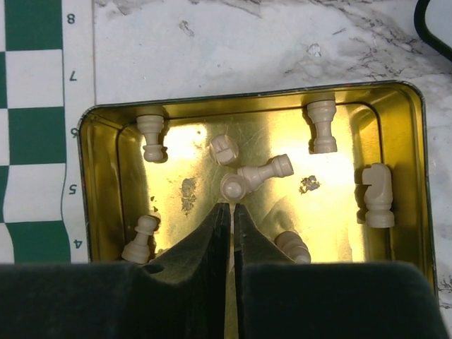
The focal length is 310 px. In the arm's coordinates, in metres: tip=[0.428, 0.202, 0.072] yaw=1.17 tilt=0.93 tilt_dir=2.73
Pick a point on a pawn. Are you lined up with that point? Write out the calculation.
Pawn: pixel (279, 169)
Where the gripper would land if it went straight down: (234, 204)
Offset right in the picture ≈ 0.028 m
Offset up in the picture ≈ 0.022 m
Picture right, in the arm's axes = (cos(yaw), sin(yaw)) = (cos(1.17), sin(1.17)) = (0.390, 0.921)
Picture up, in the arm's axes = (-sin(yaw), cos(yaw)) = (-0.921, 0.390)
Move = offset right · picture right + offset up · picture up = 0.028 · (0.390, 0.921) + 0.022 · (-0.921, 0.390) = (-0.009, 0.034) m
Goal = tip + move = (0.428, 0.202) + (-0.009, 0.034) = (0.419, 0.236) m
Length of the move = √((-0.009)² + 0.034²) = 0.035 m
Lined up (within 0.02 m)? 0.035 ≥ 0.02, so no
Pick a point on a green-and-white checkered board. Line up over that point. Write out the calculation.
Green-and-white checkered board: pixel (10, 114)
Where the gripper would land if it went straight down: (234, 204)
Offset right in the picture ≈ -0.145 m
Offset up in the picture ≈ 0.060 m
Picture right, in the arm's axes = (cos(yaw), sin(yaw)) = (cos(1.17), sin(1.17)) = (0.390, 0.921)
Picture up, in the arm's axes = (-sin(yaw), cos(yaw)) = (-0.921, 0.390)
Move = offset right · picture right + offset up · picture up = -0.145 · (0.390, 0.921) + 0.060 · (-0.921, 0.390) = (-0.112, -0.110) m
Goal = tip + move = (0.428, 0.202) + (-0.112, -0.110) = (0.316, 0.092) m
Length of the move = √((-0.112)² + (-0.110)²) = 0.157 m
Lined up already (within 0.02 m)? 0.157 ≥ 0.02, so no
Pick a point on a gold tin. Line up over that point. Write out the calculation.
Gold tin: pixel (169, 190)
Where the gripper would land if it went straight down: (234, 204)
Offset right in the picture ≈ -0.041 m
Offset up in the picture ≈ 0.010 m
Picture right, in the arm's axes = (cos(yaw), sin(yaw)) = (cos(1.17), sin(1.17)) = (0.390, 0.921)
Picture up, in the arm's axes = (-sin(yaw), cos(yaw)) = (-0.921, 0.390)
Move = offset right · picture right + offset up · picture up = -0.041 · (0.390, 0.921) + 0.010 · (-0.921, 0.390) = (-0.025, -0.034) m
Goal = tip + move = (0.428, 0.202) + (-0.025, -0.034) = (0.403, 0.168) m
Length of the move = √((-0.025)² + (-0.034)²) = 0.042 m
Lined up already (within 0.02 m)? 0.042 ≥ 0.02, so no
